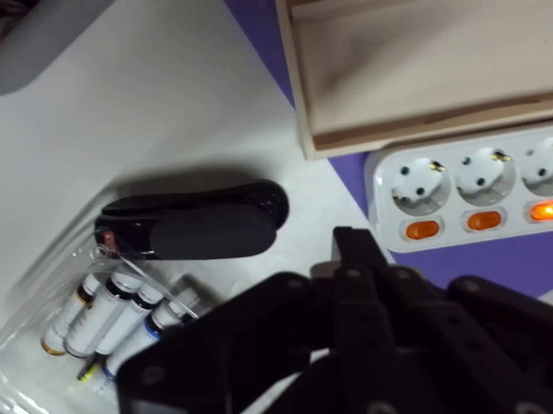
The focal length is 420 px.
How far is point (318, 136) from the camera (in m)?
0.300
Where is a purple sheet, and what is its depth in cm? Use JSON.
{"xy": [536, 262], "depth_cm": 33.8}
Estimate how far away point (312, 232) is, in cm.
33.0
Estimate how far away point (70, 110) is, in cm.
30.1
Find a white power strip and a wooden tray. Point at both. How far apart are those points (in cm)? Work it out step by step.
White power strip: pixel (512, 198), depth ≈ 28.3 cm
Wooden tray: pixel (298, 86), depth ≈ 28.2 cm
Offset across the image ≈ 16.1 cm
Depth offset = 28.3 - 28.2 = 0.1 cm
Straight-line distance = √(offset across the image² + depth offset²) = √(16.1² + 0.1²) = 16.1 cm
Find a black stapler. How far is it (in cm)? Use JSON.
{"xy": [189, 222], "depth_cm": 27.1}
